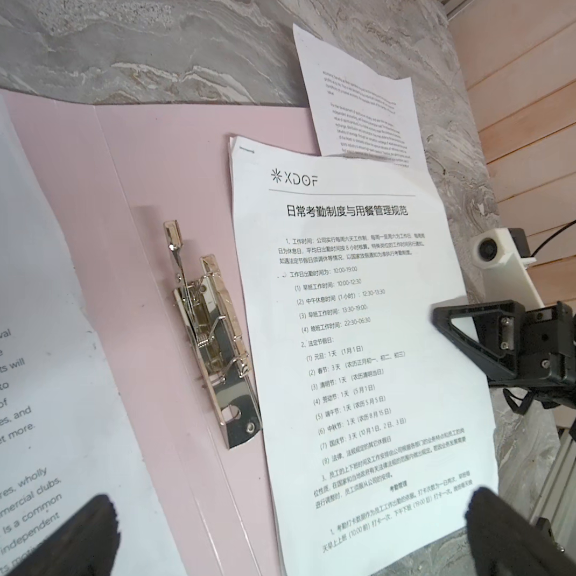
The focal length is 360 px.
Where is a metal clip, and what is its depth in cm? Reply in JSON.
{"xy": [202, 297], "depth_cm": 21.9}
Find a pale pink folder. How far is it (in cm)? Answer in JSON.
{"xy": [130, 167], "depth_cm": 20.7}
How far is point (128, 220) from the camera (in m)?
0.202
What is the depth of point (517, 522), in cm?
7.8
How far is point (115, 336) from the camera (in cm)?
18.8
